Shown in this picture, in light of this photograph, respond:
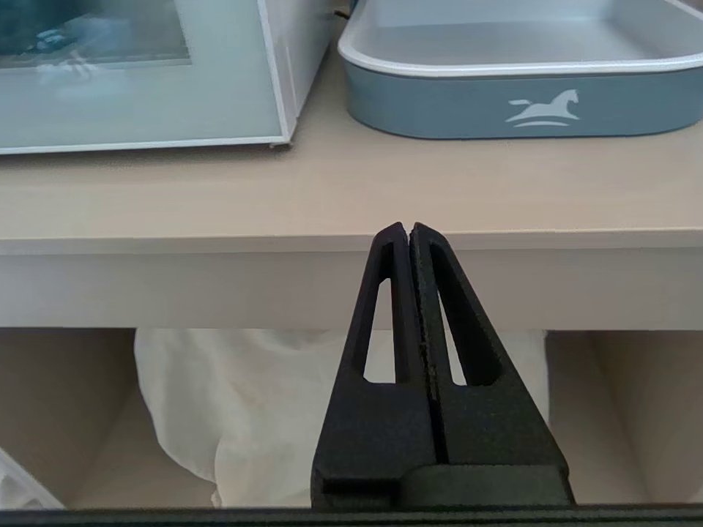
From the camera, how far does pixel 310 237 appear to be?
0.312 m

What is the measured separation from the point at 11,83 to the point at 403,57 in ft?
1.234

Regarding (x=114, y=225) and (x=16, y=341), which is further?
(x=16, y=341)

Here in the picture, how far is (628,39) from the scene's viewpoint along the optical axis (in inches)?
20.82

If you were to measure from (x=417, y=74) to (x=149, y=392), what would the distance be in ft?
1.653

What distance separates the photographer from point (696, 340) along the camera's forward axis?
0.515 m

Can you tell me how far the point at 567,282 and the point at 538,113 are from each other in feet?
0.463

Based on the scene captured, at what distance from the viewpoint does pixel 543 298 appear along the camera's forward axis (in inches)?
13.25

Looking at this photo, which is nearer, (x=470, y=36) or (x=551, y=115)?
(x=551, y=115)

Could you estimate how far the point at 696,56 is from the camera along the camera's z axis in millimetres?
350

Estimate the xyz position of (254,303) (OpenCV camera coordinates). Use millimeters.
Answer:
(-73, 30, 363)

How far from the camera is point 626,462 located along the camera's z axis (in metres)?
0.659

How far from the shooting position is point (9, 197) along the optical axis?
1.254 ft

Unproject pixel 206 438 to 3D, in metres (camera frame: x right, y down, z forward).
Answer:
(-0.200, 0.241, 0.658)

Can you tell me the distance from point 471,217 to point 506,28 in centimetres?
42.9

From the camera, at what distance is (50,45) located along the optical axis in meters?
0.359

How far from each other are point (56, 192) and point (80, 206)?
39 millimetres

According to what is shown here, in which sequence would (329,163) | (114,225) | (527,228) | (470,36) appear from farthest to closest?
1. (470,36)
2. (329,163)
3. (114,225)
4. (527,228)

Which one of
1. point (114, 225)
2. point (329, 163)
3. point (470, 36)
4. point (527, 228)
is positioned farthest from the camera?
point (470, 36)

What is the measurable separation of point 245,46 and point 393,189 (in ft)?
0.478

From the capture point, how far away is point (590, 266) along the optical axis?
1.023 feet

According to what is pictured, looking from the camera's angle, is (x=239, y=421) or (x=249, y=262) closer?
(x=249, y=262)

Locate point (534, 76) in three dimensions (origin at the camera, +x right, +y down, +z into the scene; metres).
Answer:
(0.139, -0.142, 0.353)
